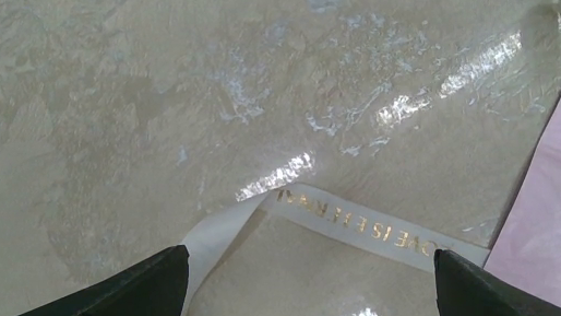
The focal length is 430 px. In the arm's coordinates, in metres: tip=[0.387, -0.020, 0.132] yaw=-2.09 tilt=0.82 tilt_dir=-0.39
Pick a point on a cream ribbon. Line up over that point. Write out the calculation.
Cream ribbon: at (373, 232)
Spot straight below the gripper: (343, 221)
Error right in the image ≈ 0.019 m
Error up in the image ≈ -0.007 m
Image right, in the arm's axes = (cos(yaw), sin(yaw)) = (cos(-2.09), sin(-2.09)) = (-0.496, -0.868)
Image up, in the arm's axes = (-sin(yaw), cos(yaw)) = (0.868, -0.496)
Move = error right · image right + error up · image up = 0.019 · (-0.496, -0.868) + (-0.007) · (0.868, -0.496) = (-0.015, -0.013) m
Target = tip + move = (0.387, -0.020) + (-0.015, -0.013) = (0.372, -0.033) m
Distance to move = √((-0.015)² + (-0.013)²) = 0.01985 m
Lined up to begin with (within 0.02 m)? 0.01985 < 0.02, so yes
